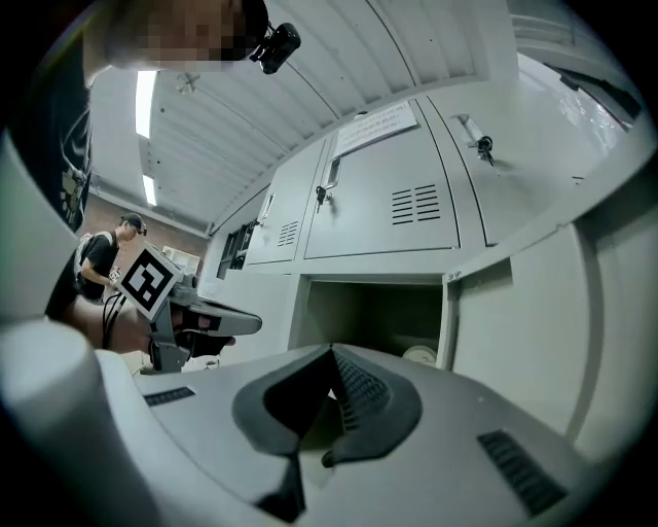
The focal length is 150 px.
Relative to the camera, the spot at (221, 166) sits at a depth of 70 in.
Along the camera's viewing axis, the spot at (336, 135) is 15 in out.
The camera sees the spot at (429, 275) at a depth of 7 in.
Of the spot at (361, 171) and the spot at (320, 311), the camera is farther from the spot at (320, 311).
